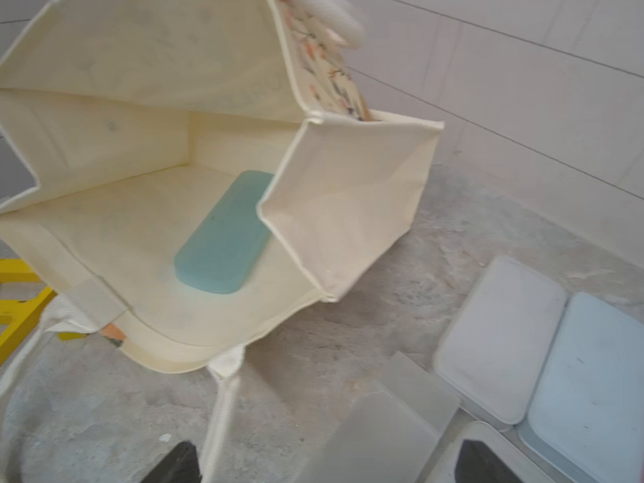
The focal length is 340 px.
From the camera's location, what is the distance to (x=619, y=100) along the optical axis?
428mm

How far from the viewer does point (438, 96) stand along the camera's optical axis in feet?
1.864

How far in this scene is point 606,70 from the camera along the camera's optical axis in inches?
16.74

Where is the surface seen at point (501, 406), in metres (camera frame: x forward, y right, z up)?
(0.295, 0.161, -0.138)

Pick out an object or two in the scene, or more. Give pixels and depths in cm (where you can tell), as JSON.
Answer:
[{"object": "canvas bag", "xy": [349, 214]}, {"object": "frosted case", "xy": [370, 444], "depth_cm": 29.0}, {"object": "teal pencil case", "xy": [224, 234], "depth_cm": 36.1}, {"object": "table", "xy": [355, 350], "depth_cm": 35.3}]

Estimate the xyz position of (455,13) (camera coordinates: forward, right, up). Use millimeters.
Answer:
(502, 194, 306)

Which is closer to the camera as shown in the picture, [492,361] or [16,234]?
[16,234]

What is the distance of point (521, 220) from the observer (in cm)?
51.9

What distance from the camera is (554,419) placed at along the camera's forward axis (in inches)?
11.41

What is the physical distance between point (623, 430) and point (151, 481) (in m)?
0.385

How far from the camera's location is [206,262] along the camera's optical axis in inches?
13.05

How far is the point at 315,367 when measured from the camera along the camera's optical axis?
13.28 inches

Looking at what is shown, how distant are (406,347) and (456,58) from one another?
418 mm

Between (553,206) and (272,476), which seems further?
(553,206)

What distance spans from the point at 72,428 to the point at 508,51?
64.8 centimetres

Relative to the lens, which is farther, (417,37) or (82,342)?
(417,37)

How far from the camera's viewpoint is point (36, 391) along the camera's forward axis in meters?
0.308

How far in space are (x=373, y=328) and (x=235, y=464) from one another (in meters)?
0.181
